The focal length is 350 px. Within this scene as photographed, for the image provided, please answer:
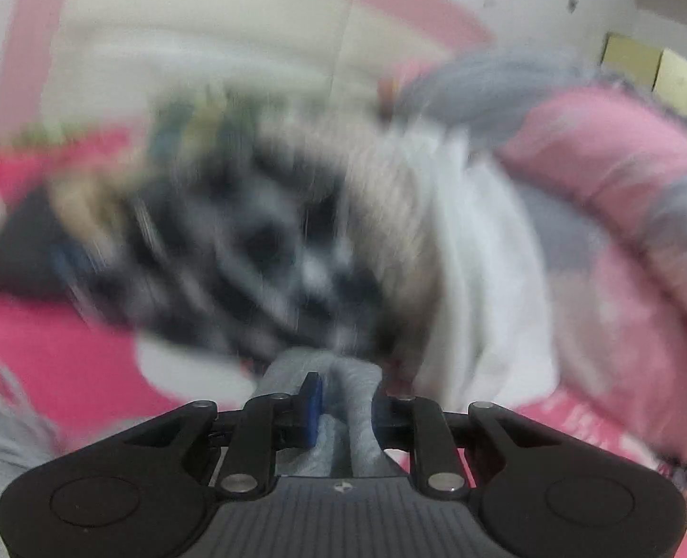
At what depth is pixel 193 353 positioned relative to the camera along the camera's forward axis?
19.4 centimetres

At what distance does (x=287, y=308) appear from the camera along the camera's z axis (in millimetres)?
203

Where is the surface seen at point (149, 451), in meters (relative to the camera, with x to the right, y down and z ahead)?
(-0.041, 0.036, 0.060)

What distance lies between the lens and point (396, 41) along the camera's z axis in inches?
28.29

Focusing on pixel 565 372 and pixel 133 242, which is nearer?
pixel 133 242

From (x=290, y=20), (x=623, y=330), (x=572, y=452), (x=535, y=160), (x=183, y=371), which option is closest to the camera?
(x=572, y=452)

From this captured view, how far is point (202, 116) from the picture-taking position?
1.580 feet

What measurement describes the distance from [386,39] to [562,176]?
2.028ft

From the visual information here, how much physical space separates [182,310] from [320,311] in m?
0.084

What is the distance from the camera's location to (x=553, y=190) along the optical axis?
1.087 ft

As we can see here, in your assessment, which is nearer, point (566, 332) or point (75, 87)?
point (566, 332)

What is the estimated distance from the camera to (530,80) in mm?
357

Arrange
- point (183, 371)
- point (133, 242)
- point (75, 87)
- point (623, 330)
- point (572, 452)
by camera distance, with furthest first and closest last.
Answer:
point (75, 87) → point (623, 330) → point (183, 371) → point (133, 242) → point (572, 452)

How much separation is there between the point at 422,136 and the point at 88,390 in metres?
0.330

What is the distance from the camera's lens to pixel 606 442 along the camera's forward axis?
0.814ft

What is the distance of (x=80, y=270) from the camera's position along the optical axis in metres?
0.168

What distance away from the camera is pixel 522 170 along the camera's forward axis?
35.2cm

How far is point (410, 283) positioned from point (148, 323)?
0.162m

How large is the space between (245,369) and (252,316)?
0.038 meters

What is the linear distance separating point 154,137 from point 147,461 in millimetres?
505

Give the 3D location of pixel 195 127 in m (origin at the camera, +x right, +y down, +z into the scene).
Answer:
(-0.221, -0.229, 0.466)

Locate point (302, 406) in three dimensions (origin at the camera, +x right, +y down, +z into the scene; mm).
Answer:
(-11, 34, 91)

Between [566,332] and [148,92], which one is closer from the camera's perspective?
[566,332]
